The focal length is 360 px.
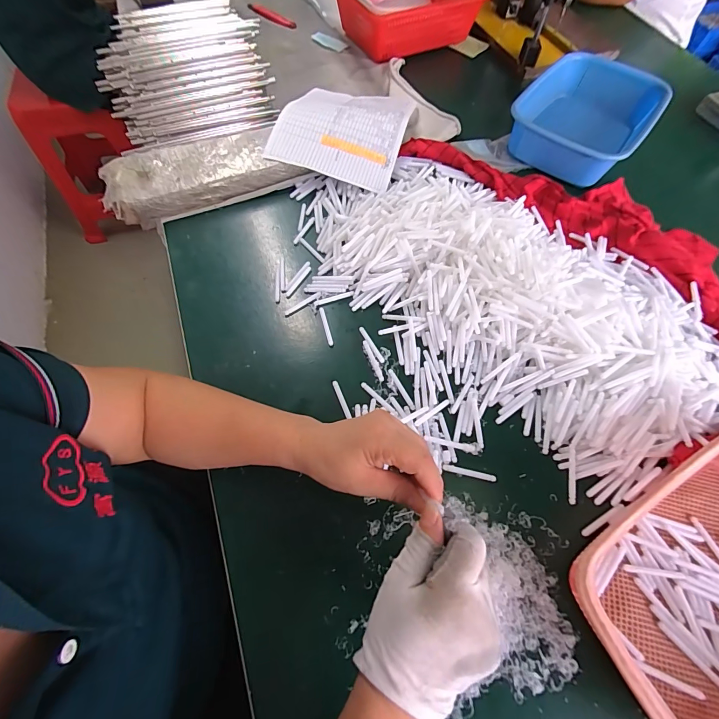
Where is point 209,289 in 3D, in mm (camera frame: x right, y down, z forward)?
(-207, -96, 497)

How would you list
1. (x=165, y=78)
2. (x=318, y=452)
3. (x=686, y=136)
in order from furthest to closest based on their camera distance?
(x=686, y=136), (x=165, y=78), (x=318, y=452)

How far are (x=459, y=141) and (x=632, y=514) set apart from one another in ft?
2.079

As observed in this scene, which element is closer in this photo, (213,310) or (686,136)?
(213,310)

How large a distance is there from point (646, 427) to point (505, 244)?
27.6 centimetres

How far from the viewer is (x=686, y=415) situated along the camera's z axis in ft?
1.350

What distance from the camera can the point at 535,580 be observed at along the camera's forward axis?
0.355 meters

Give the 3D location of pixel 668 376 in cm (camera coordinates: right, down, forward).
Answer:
(36.2, 2.0, 42.2)

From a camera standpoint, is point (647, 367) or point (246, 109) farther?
point (246, 109)

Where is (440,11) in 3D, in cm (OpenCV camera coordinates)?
(16.1, -68.6, 71.2)

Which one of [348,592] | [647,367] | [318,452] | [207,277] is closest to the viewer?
[318,452]

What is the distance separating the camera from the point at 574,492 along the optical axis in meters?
0.399

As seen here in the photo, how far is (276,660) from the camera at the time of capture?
1.068ft

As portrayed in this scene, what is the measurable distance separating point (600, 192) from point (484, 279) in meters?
0.321

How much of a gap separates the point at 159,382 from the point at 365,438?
22.9cm

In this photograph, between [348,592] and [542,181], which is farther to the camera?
[542,181]

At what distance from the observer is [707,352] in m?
0.459

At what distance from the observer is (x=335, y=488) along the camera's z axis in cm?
30.7

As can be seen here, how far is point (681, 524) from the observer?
38.2 cm

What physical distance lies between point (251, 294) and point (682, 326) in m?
0.579

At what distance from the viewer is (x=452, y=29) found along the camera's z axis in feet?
2.500

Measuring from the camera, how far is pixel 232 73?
0.612 meters

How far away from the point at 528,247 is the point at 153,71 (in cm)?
64.2
